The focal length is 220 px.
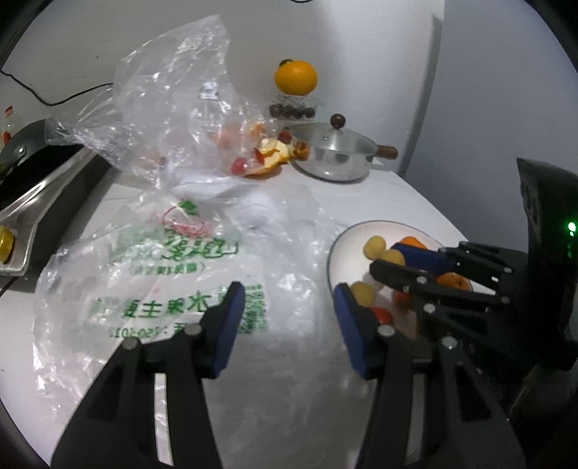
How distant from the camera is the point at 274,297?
192mm

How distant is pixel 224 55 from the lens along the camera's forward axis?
0.243m

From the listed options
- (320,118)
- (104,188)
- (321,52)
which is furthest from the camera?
(320,118)

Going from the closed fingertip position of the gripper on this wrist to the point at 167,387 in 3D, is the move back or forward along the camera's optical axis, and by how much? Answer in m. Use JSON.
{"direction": "back", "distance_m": 0.081}

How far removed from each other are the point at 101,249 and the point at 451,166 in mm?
693

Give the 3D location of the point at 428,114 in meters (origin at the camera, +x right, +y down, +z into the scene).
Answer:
(0.377, -0.317, 0.435)

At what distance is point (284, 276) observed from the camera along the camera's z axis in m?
0.207

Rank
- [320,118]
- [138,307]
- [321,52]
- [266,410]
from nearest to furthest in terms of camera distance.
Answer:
1. [266,410]
2. [138,307]
3. [321,52]
4. [320,118]

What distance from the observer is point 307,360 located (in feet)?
0.491

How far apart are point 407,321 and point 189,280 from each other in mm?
209

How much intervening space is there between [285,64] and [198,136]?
298 millimetres

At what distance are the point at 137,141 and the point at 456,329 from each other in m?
0.397

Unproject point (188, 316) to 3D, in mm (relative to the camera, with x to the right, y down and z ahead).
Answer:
(-84, 72, 166)

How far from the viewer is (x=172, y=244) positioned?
0.729 feet

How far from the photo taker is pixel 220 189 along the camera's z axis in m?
0.225

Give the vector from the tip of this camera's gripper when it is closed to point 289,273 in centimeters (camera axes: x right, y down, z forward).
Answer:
(0.2, 0.3, 7.8)

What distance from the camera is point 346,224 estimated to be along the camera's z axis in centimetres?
28.3

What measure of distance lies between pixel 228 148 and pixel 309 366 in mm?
287

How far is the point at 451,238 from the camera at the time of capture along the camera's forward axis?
29.2 centimetres

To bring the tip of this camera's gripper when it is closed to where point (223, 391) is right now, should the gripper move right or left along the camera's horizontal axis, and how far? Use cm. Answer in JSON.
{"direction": "left", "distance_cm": 4.5}

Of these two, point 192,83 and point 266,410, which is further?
point 192,83

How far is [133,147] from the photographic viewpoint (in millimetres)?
262

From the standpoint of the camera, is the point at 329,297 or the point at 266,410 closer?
the point at 266,410

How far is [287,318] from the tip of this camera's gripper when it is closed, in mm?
60

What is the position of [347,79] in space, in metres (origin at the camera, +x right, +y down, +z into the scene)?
(0.179, -0.458, 0.524)

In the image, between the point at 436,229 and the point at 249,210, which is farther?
the point at 436,229

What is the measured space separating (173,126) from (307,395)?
1.079ft
